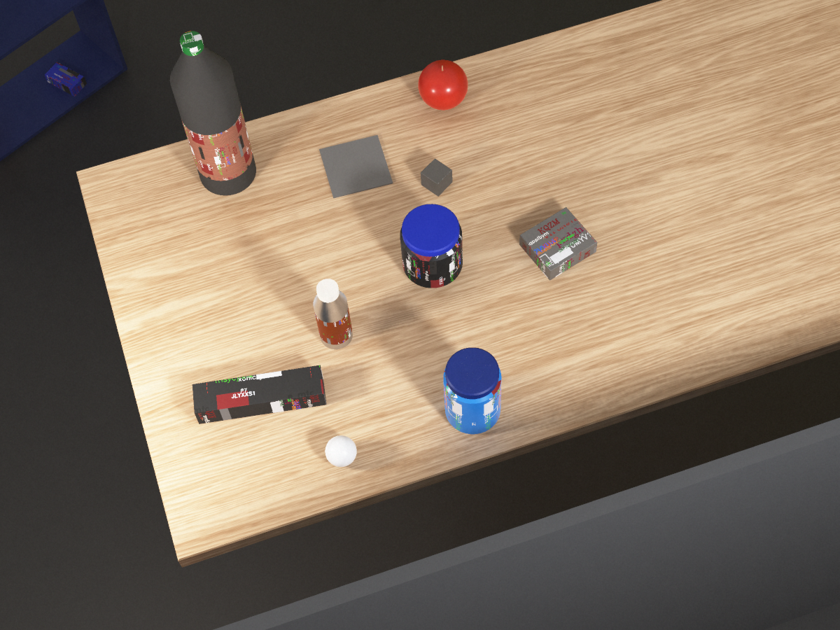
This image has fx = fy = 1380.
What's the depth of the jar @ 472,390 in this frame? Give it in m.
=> Roughly 1.79 m.
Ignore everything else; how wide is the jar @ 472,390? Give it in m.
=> Roughly 0.07 m.
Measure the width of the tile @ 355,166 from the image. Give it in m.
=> Roughly 0.09 m.
